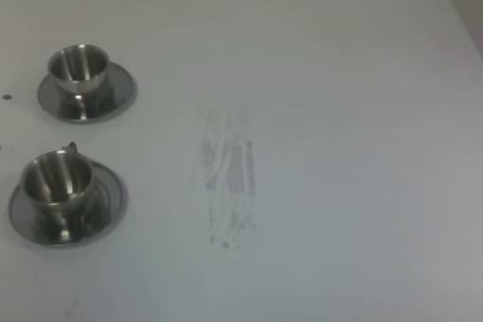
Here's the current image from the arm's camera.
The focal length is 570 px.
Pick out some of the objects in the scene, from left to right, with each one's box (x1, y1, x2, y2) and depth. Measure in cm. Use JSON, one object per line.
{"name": "metal saucer", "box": [8, 162, 127, 247], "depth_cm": 46.2}
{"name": "metal cup", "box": [20, 148, 96, 242], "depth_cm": 46.0}
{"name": "metal saucer", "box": [38, 62, 137, 124], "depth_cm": 55.4}
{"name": "metal cup", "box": [48, 44, 109, 99], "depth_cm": 55.3}

